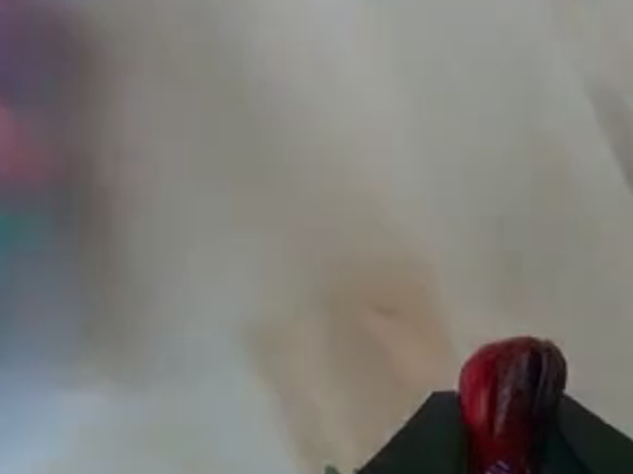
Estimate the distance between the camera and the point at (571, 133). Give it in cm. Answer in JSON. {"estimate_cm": 12.1}
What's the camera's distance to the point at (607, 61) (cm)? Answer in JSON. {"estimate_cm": 11.8}
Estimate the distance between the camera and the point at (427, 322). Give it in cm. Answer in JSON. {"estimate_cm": 13.1}
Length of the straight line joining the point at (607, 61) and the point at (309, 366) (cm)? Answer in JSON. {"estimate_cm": 7.9}
